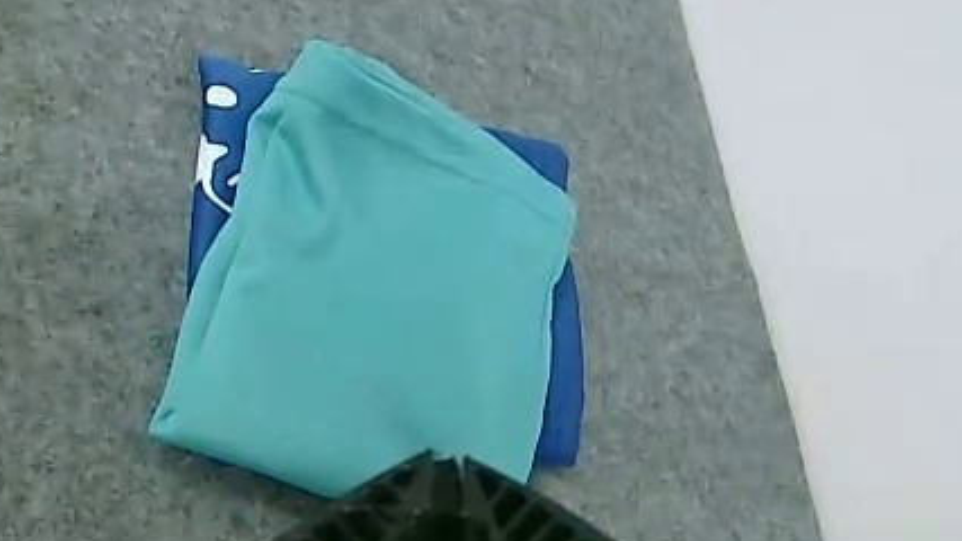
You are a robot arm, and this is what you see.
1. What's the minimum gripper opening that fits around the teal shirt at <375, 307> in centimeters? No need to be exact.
14 centimetres
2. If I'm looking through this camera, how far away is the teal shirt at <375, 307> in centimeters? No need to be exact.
38 centimetres
